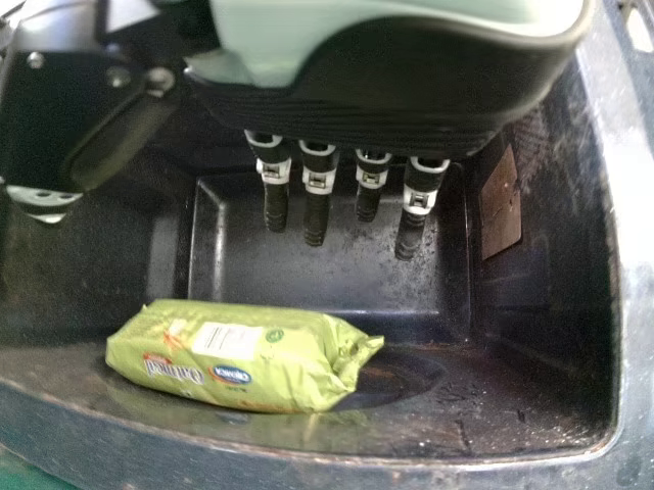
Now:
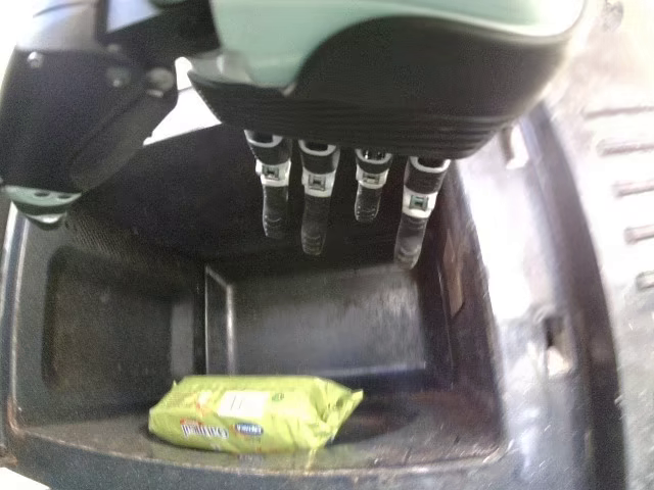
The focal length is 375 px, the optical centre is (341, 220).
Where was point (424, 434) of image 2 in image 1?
[467, 402]
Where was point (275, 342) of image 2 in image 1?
[269, 270]
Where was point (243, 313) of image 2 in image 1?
[235, 234]
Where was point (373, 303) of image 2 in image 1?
[385, 237]
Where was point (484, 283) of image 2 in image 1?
[607, 193]
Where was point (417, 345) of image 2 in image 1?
[430, 289]
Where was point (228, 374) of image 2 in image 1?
[212, 301]
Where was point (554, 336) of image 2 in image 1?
out of view
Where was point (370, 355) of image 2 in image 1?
[376, 295]
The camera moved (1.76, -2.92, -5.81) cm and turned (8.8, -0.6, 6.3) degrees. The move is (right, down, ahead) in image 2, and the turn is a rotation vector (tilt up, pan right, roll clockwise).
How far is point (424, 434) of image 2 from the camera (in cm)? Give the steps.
In image 1: (467, 402)
Lens distortion: too large to triangulate
Estimated depth ≈ 18.5 cm
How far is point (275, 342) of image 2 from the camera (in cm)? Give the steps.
In image 1: (269, 270)
Lens distortion: small
Corrected for the turn = (269, 270) rotated by (-8.8, 0.6, -6.3) degrees = (280, 338)
Disparity in x = 280 − 275 = 5 px, too small to triangulate
Estimated depth ≈ 45.5 cm
